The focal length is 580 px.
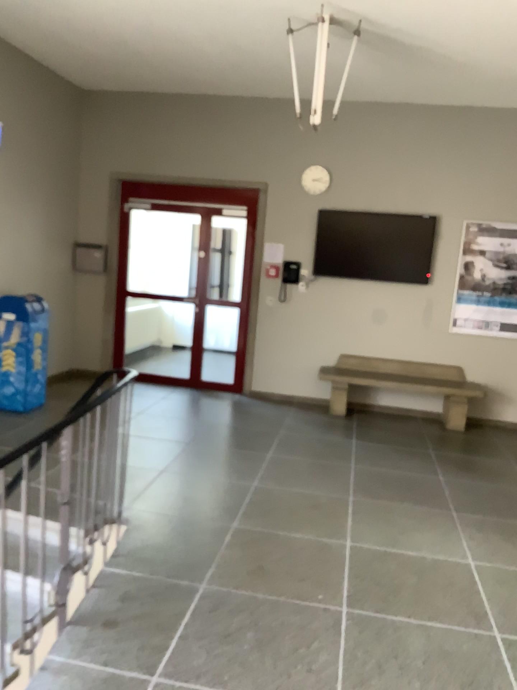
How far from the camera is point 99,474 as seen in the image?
2.81 meters

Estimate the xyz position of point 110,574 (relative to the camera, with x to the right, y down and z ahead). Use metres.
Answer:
(-0.73, 1.17, 2.87)

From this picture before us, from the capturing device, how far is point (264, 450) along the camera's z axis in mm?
4895

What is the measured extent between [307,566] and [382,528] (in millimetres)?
720

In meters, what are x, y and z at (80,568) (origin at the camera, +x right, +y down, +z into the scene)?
(-0.81, 1.06, 2.68)

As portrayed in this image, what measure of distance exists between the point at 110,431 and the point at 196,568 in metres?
0.84

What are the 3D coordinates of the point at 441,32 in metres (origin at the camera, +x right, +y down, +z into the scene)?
(1.35, -2.23, 4.26)

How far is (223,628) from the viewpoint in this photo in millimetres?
2527

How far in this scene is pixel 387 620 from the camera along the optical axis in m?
2.68

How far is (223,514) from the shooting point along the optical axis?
3.61 m

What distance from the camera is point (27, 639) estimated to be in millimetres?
2207

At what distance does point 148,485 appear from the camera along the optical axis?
3957 mm

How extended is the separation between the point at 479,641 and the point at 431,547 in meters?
0.83

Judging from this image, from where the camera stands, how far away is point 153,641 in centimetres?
240

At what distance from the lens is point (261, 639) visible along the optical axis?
247cm
